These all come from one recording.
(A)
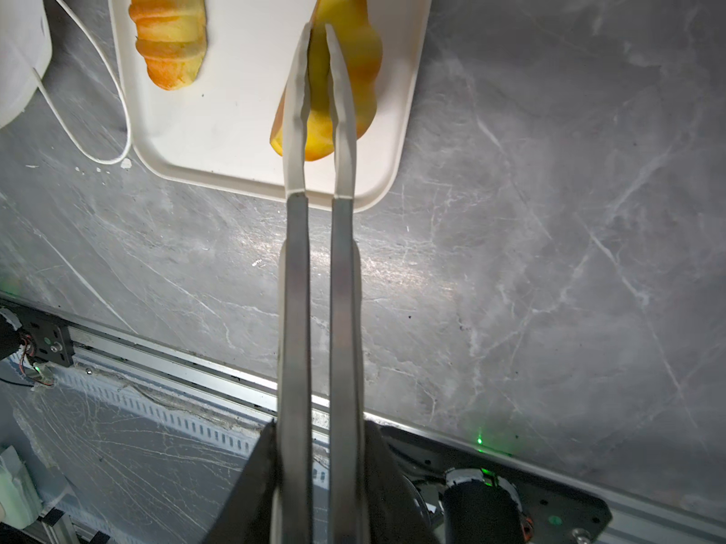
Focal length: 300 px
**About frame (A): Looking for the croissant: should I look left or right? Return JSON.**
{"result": "left"}

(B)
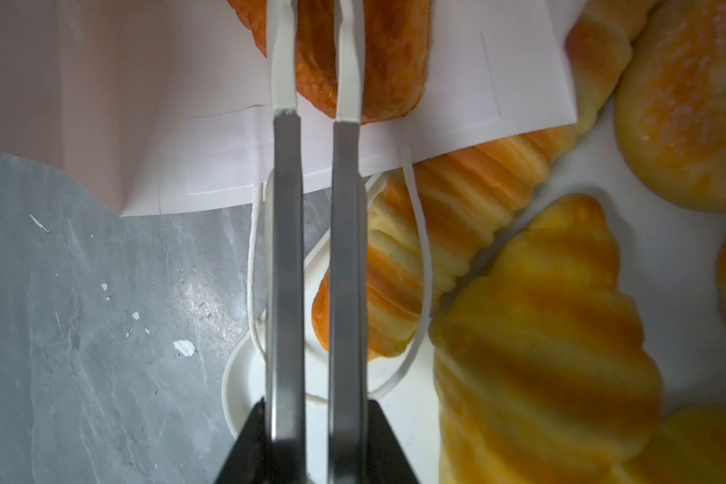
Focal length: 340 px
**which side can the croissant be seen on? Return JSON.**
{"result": "right"}

